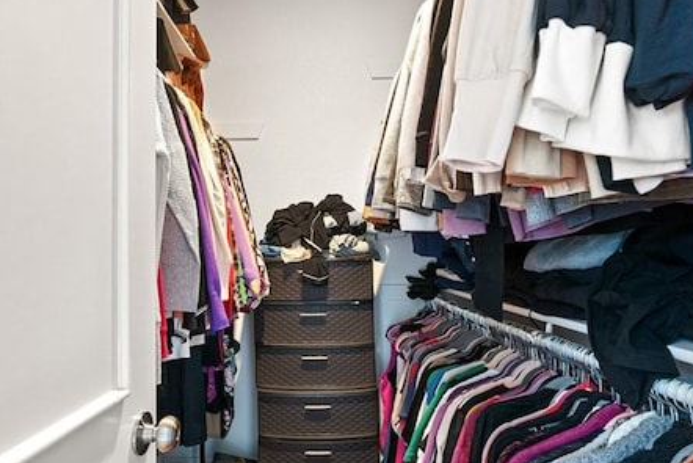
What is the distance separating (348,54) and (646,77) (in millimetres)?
2118

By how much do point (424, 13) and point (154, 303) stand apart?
85 cm

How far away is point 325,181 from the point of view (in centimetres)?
256

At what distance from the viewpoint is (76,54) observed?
576 mm

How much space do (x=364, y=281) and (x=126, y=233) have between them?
157 centimetres

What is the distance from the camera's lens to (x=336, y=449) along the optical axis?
213cm

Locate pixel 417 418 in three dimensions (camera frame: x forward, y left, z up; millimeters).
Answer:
(1463, -186, -491)

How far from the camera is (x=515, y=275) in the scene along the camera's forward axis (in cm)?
131

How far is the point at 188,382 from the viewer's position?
156 centimetres

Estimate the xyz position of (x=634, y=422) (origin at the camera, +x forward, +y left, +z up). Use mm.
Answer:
(830, -417, -279)

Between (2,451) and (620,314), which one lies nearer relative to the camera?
(2,451)

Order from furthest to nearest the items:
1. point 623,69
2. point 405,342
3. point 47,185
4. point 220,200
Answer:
point 405,342, point 220,200, point 623,69, point 47,185

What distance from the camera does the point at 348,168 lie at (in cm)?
257

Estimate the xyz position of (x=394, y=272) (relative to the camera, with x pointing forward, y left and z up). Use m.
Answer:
(2.57, -0.22, -0.19)

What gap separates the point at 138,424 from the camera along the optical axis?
0.72m

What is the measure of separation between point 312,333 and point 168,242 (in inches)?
46.3

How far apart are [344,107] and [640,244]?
1.85m

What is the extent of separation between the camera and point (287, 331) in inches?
85.3

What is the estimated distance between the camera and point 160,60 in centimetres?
124

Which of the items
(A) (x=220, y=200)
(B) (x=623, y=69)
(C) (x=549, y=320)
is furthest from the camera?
(A) (x=220, y=200)

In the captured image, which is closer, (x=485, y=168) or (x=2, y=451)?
(x=2, y=451)

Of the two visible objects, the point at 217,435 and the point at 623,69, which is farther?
the point at 217,435

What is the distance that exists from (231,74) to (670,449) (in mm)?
2253
